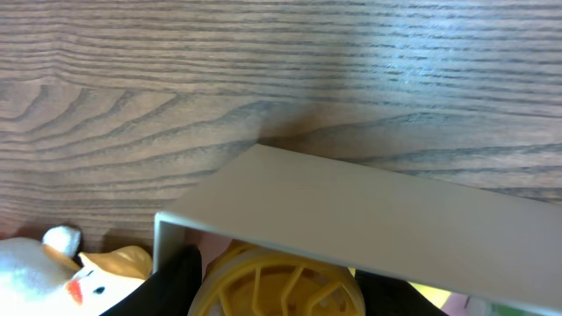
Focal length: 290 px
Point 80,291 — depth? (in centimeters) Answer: Approximately 15.6 centimeters.
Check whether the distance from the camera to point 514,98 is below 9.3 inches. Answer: Yes.
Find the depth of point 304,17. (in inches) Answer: Approximately 5.6 inches.
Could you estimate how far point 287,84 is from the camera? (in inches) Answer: Approximately 5.9 inches.
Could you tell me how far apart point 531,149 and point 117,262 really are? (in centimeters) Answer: Approximately 22.7 centimeters.
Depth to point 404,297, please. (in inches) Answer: Approximately 2.5 inches.
